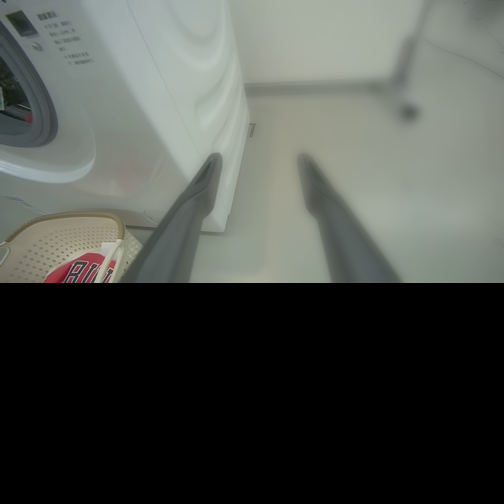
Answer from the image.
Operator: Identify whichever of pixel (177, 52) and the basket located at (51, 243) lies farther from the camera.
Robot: the basket located at (51, 243)
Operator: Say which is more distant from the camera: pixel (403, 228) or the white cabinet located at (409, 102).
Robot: the white cabinet located at (409, 102)
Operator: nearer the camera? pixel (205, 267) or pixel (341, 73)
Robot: pixel (205, 267)
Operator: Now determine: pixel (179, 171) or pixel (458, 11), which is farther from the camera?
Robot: pixel (458, 11)
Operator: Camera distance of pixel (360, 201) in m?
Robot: around 0.520 meters
